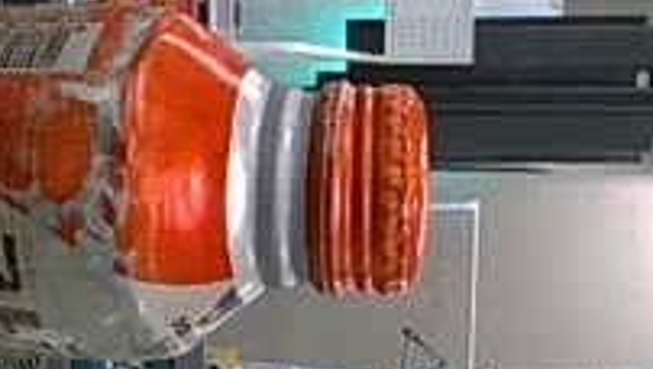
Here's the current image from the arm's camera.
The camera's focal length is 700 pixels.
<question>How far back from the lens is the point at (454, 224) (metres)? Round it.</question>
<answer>2.27 metres</answer>
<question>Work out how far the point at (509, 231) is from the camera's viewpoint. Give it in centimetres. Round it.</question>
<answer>236 centimetres</answer>
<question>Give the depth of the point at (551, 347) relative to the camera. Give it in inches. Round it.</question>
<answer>95 inches</answer>
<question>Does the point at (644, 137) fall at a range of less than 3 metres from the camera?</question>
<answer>yes</answer>
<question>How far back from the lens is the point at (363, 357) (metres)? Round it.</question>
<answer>2.44 metres</answer>
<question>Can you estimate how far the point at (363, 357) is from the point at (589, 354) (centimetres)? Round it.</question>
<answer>77 centimetres</answer>
